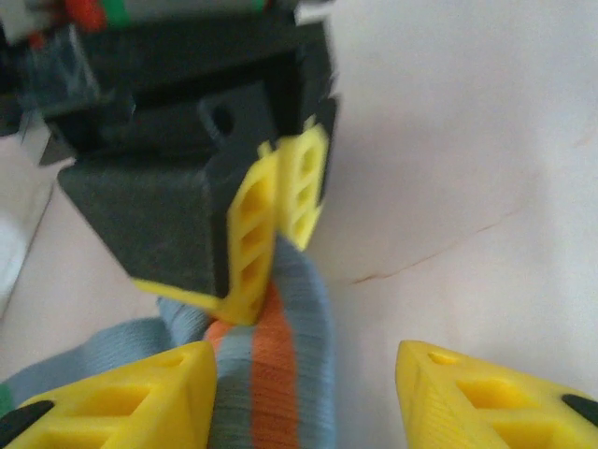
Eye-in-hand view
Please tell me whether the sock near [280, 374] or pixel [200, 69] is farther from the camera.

sock near [280, 374]

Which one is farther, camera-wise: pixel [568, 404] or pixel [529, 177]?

pixel [529, 177]

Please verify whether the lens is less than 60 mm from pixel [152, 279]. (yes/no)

no

